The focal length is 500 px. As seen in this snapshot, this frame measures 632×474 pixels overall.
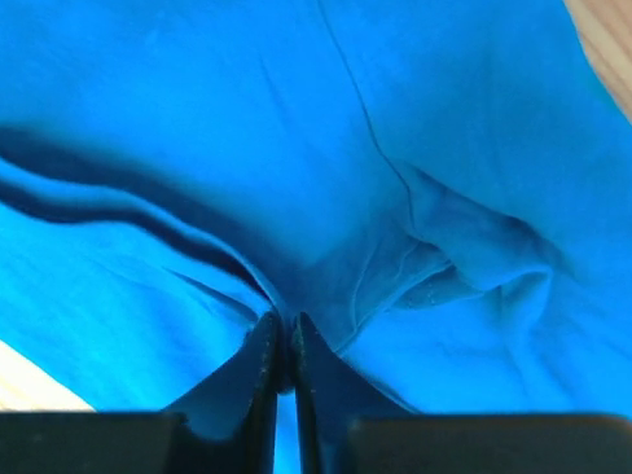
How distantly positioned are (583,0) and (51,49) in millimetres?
133

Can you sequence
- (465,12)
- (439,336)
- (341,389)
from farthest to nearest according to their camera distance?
(439,336) → (465,12) → (341,389)

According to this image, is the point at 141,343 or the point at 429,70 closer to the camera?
the point at 429,70

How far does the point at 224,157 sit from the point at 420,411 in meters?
0.12

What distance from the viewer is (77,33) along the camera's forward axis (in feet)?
0.42

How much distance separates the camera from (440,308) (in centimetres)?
17.0

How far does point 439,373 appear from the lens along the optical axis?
7.33 inches

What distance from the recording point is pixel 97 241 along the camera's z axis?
0.15 metres

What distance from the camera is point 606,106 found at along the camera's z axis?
5.08 inches

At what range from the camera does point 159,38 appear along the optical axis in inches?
5.00

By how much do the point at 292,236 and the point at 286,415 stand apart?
7.8 cm

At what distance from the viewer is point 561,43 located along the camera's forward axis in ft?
0.40

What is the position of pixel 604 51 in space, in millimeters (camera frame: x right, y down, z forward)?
(70, -45, 127)

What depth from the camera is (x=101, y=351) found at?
0.19m

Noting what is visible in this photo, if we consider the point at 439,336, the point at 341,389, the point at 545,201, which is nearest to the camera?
the point at 341,389

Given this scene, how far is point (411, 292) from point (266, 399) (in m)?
0.08

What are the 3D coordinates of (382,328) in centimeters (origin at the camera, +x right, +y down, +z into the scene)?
(2.3, 3.2, 17.6)

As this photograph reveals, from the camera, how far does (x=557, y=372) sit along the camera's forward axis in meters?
0.18

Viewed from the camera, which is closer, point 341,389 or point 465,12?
point 341,389

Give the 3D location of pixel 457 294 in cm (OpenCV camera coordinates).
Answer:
(4.3, 1.8, 15.4)

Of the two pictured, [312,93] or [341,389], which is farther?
[312,93]

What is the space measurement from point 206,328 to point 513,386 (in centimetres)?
11.5

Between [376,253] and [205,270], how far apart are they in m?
0.05
